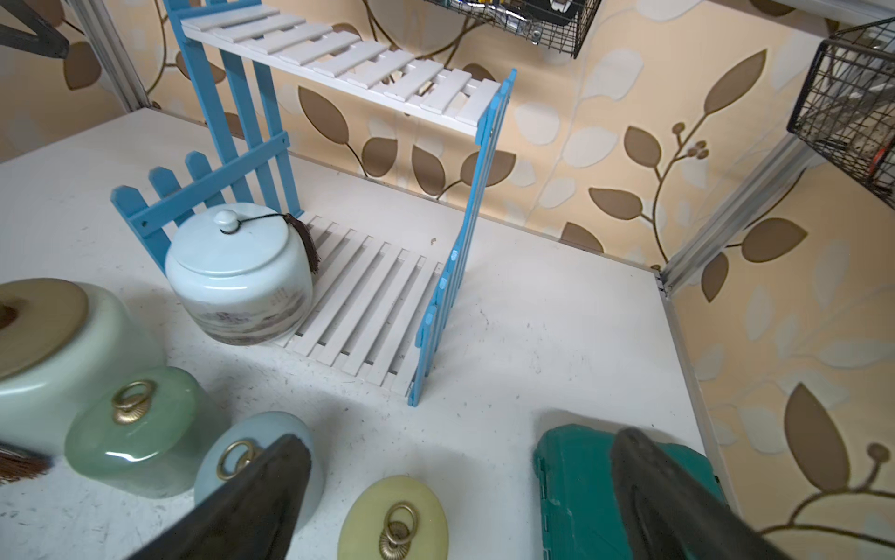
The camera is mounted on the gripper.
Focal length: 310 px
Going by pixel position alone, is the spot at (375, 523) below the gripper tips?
Yes.
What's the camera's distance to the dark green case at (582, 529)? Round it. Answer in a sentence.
Its depth is about 28 cm.
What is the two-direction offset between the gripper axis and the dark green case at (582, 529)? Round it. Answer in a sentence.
It's 11 cm to the right and 23 cm down in the gripper's frame.
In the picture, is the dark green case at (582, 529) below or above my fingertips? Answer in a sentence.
In the picture, the dark green case at (582, 529) is below the fingertips.
